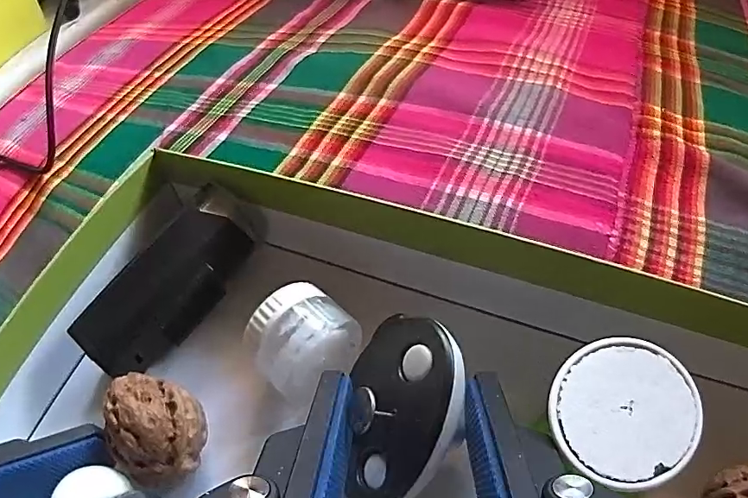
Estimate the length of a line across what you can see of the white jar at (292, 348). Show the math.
True size ≈ 2.6 cm
Edges: (264, 377), (337, 304)
Size in pixels = √((337 - 264)² + (377 - 304)²) = 103 px
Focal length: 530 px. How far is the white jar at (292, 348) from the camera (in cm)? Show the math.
Distance from the camera = focal length × true size / size in pixels = 530 × 2.6 / 103 = 13.4 cm
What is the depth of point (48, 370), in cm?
14.1
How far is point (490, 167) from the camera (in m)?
0.191
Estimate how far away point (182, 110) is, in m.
0.243
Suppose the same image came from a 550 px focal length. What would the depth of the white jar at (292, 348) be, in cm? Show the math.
Distance from the camera = focal length × true size / size in pixels = 550 × 2.6 / 103 = 13.9 cm
